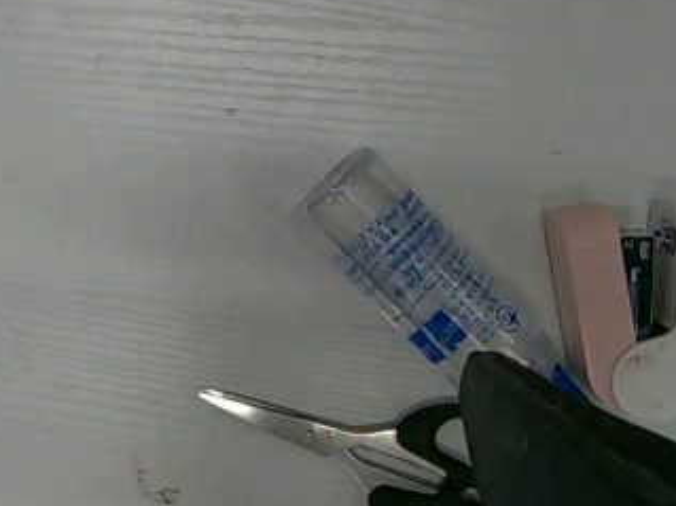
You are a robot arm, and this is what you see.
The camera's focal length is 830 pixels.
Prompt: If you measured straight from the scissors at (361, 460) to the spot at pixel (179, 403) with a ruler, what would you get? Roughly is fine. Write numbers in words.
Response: Sixty-four millimetres.

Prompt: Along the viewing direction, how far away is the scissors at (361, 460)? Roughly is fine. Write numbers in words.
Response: Two hundred seventy-seven millimetres.

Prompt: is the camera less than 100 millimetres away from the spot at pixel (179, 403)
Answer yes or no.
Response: No.

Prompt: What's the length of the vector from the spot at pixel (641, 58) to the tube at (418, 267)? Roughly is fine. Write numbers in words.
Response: Ninety-seven millimetres.

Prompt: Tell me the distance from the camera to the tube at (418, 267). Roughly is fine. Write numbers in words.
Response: Two hundred forty-three millimetres.

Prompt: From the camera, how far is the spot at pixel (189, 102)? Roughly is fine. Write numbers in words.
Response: Two hundred fifty-nine millimetres.

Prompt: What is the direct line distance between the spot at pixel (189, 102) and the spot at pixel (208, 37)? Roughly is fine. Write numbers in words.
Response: Twenty-one millimetres.

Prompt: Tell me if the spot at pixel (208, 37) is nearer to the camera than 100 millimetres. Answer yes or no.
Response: No.

